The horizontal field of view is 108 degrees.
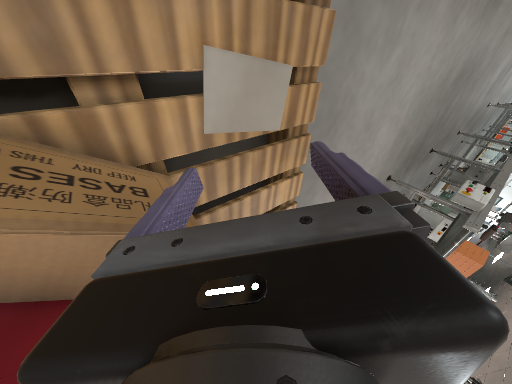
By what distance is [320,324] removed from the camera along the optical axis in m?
0.039

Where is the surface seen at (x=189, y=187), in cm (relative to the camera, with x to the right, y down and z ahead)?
(-5.7, -0.4, 16.2)

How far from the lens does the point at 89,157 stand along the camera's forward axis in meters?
0.297

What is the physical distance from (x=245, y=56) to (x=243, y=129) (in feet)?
0.465

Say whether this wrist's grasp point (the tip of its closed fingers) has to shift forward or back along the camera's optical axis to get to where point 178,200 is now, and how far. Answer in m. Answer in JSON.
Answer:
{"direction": "back", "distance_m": 0.044}

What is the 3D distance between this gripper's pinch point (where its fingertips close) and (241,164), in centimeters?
32.6

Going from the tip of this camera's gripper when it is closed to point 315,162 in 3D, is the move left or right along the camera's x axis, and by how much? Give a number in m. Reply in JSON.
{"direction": "right", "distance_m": 0.055}

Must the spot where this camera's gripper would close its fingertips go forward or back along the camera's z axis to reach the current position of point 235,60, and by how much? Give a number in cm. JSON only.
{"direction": "forward", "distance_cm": 17.6}

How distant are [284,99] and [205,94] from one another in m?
0.211

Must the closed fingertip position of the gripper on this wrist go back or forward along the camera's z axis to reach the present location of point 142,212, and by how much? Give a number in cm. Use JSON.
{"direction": "forward", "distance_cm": 5.8}

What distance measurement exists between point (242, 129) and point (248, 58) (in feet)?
0.456

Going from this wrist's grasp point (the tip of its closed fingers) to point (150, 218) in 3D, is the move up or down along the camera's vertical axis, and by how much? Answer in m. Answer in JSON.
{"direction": "down", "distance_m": 0.041}

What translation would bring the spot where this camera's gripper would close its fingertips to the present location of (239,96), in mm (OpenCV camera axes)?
(-33, -179, 217)

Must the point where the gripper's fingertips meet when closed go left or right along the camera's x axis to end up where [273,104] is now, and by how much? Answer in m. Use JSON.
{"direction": "right", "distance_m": 0.045}

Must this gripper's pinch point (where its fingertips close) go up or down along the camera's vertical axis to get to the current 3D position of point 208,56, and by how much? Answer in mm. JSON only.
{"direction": "up", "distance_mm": 214}

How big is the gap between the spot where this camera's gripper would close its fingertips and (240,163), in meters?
0.322

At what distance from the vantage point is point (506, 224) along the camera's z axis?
283.2cm

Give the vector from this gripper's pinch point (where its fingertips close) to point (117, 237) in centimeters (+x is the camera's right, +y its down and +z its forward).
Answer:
(-13.9, 7.1, 0.7)

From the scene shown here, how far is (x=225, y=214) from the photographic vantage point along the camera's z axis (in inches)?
22.30

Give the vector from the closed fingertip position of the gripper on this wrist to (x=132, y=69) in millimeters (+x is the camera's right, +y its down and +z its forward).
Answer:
(-184, -160, 98)
